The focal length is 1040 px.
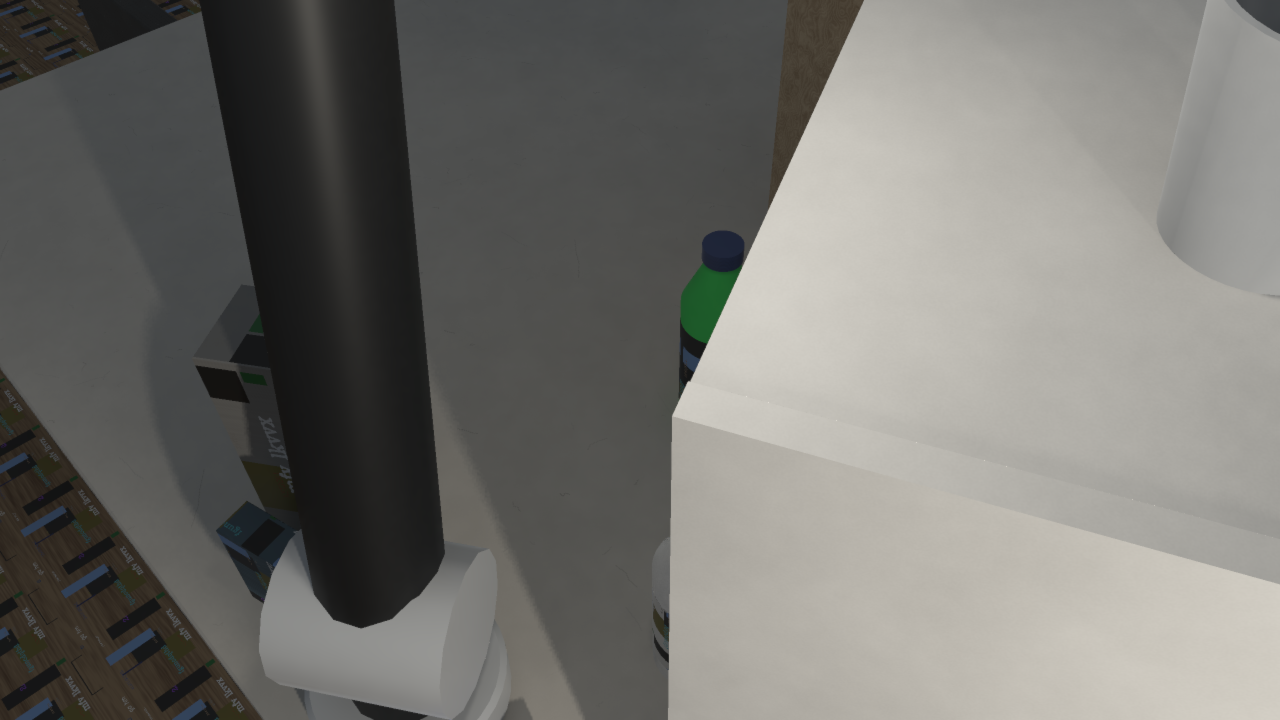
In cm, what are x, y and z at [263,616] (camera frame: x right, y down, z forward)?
(-21.1, 14.4, 58.4)

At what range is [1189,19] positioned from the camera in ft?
1.385

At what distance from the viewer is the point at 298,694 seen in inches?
27.56

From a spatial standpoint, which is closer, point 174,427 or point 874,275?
point 874,275

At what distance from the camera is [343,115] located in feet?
1.380

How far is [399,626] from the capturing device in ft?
1.882

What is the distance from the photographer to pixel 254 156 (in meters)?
0.427

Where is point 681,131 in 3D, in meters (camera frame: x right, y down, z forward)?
(0.045, -0.249, 1.136)

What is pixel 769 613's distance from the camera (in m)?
0.337

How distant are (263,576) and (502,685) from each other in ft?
0.587

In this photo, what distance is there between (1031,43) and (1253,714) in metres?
0.256

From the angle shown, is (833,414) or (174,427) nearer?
(833,414)

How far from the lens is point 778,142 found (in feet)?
3.063

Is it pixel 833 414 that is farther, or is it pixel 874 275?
pixel 874 275

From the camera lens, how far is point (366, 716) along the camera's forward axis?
0.652 metres

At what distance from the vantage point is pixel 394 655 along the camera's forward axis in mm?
573

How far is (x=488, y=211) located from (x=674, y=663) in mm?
729

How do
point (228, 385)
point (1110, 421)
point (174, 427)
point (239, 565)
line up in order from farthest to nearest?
1. point (174, 427)
2. point (239, 565)
3. point (228, 385)
4. point (1110, 421)

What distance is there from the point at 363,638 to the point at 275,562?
127 mm

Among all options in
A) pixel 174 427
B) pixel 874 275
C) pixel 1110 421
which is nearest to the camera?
pixel 1110 421

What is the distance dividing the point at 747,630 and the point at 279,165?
0.262 metres

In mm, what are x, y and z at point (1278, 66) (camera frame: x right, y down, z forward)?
(161, -74, 262)

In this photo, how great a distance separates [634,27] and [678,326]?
0.523 m
